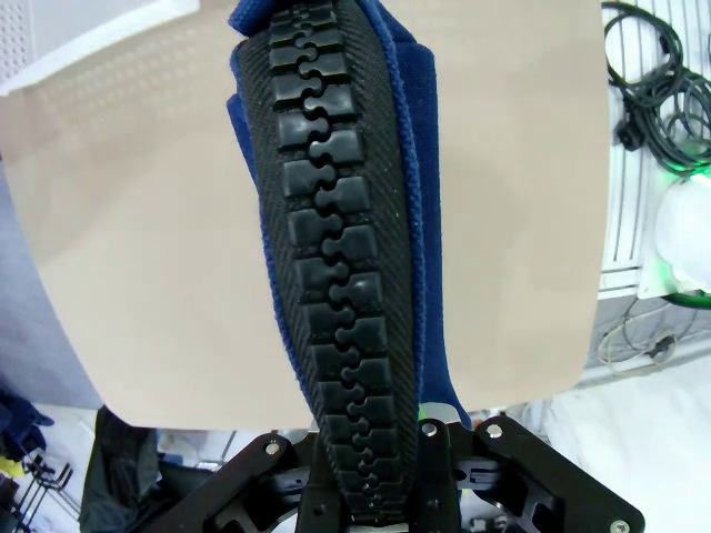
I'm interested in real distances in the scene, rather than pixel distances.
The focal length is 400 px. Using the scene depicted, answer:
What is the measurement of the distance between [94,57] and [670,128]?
643mm

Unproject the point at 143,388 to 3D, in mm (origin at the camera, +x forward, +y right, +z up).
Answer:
(429, -259, -139)

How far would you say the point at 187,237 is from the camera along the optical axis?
0.341 meters

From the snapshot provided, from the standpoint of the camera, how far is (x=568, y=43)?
0.844ft

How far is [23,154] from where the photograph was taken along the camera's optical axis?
0.300m

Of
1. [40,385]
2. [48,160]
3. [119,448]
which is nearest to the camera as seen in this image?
[48,160]

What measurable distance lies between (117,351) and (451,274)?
14.82 inches

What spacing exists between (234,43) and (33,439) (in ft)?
9.912

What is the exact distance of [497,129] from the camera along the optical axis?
29.4 centimetres

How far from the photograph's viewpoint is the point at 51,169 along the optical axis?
1.012 feet

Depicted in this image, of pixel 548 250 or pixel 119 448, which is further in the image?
pixel 119 448

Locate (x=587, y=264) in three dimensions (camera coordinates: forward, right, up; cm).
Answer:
(34.3, 21.9, 0.8)

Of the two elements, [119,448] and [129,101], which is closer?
[129,101]

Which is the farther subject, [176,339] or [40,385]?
[40,385]

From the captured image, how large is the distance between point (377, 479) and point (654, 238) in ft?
1.873

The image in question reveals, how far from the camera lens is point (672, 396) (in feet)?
4.206

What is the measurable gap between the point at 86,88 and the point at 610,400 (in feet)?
6.081

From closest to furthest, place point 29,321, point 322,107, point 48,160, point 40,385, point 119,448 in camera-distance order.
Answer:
point 322,107
point 48,160
point 119,448
point 29,321
point 40,385

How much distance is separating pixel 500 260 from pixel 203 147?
273 mm

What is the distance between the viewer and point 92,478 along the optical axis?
111.8 cm

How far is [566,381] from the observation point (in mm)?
408

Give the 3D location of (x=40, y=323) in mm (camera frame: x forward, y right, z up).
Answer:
(1529, -1552, -248)

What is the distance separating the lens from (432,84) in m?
0.115
